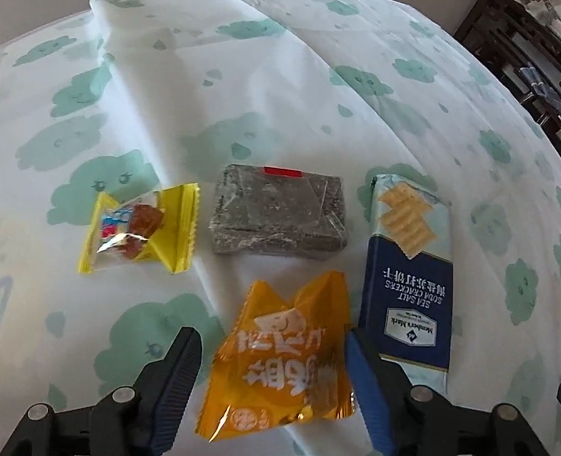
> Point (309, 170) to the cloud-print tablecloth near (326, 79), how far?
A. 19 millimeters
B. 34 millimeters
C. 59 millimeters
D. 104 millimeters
D. 104 millimeters
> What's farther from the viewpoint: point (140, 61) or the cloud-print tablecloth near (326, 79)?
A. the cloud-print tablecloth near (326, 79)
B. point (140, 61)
A. the cloud-print tablecloth near (326, 79)
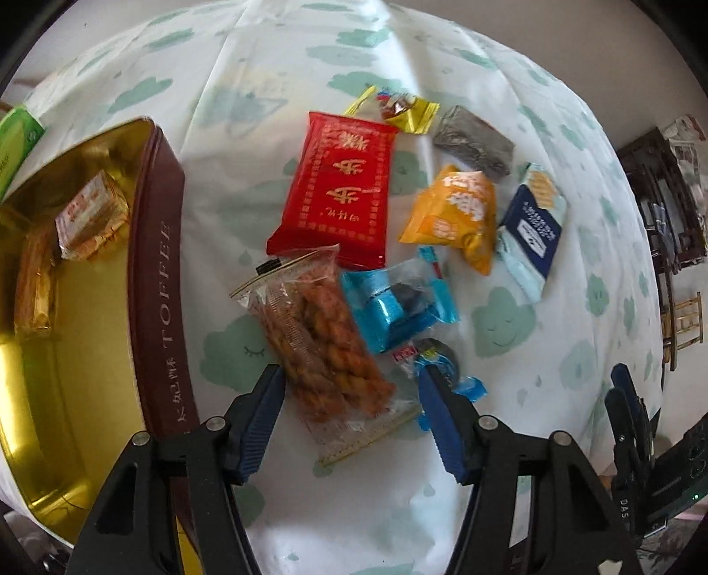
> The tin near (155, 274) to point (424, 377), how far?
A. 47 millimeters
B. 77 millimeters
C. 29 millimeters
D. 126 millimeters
D. 126 millimeters
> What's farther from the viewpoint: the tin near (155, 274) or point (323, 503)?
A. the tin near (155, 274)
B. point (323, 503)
B. point (323, 503)
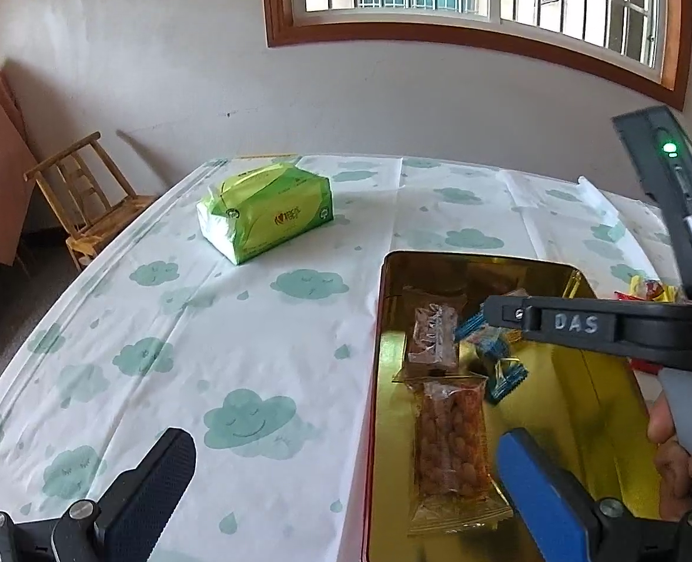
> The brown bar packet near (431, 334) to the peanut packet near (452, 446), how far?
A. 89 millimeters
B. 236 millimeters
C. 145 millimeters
A. 89 millimeters
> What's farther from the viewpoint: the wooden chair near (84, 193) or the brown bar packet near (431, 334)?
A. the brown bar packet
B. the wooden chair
B. the wooden chair
